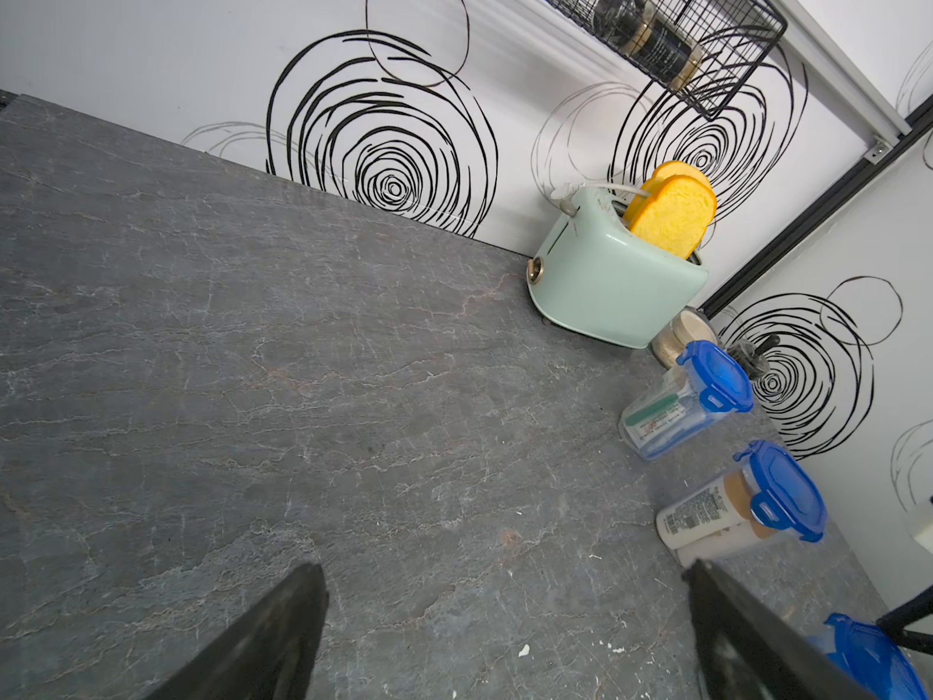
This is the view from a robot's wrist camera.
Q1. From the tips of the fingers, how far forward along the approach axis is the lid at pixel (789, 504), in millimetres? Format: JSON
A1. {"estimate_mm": 194}

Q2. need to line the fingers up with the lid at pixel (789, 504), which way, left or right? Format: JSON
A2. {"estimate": "right"}

